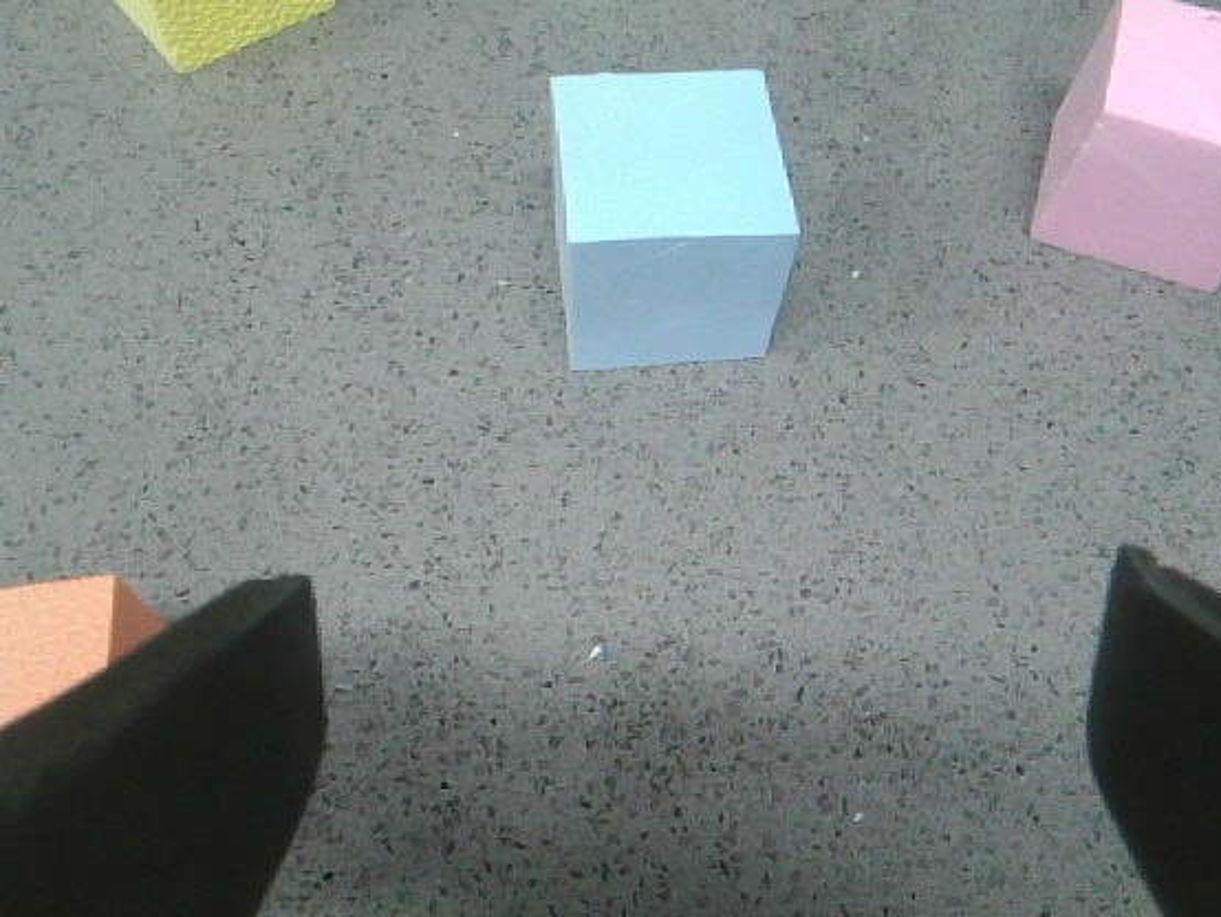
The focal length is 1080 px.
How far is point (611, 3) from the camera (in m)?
0.404
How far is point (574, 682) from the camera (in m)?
0.274
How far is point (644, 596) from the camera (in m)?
0.287
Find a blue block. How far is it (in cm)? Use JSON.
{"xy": [677, 221], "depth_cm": 27.6}
